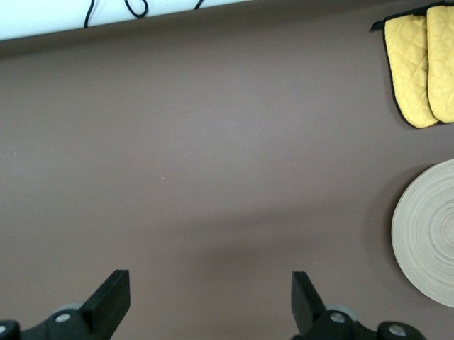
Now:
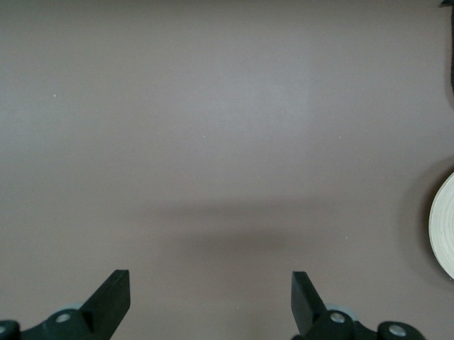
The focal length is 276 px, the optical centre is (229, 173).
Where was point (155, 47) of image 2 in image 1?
[108, 95]
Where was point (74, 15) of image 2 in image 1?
[29, 73]
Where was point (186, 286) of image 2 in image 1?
[160, 326]
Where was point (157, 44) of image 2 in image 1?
[109, 92]
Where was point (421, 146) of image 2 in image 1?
[374, 163]
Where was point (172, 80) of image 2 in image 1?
[127, 124]
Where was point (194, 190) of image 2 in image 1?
[158, 228]
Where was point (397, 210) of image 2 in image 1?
[360, 228]
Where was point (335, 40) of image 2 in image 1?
[277, 70]
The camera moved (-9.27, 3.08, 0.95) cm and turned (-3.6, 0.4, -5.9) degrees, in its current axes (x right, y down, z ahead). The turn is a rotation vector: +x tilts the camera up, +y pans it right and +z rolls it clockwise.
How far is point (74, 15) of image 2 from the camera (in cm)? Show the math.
Match in image 1: (29, 73)
Lens distortion: small
Corrected for the turn = (29, 73) rotated by (3.6, -0.4, 5.9) degrees = (33, 31)
Parallax in x = 33 - 74 = -41 px
Pixels from centre = 33 - 229 = -196 px
Depth = (focal length · move right - pixels from centre · move ahead) / parallax = (276 · (-9.27) - (-196) · 0.95) / (-41) = (-2558.52 - (-186.2)) / (-41) = -2372.32 / (-41) = 57.9 cm
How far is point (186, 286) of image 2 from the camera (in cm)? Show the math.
Match in image 1: (160, 326)
Lens distortion: small
Corrected for the turn = (160, 326) rotated by (3.6, -0.4, 5.9) degrees = (146, 297)
Parallax in x = 146 - 186 = -40 px
Pixels from centre = 146 - 229 = -83 px
Depth = (focal length · move right - pixels from centre · move ahead) / parallax = (276 · (-9.27) - (-83) · 0.95) / (-40) = (-2558.52 - (-78.85)) / (-40) = -2479.67 / (-40) = 62.0 cm
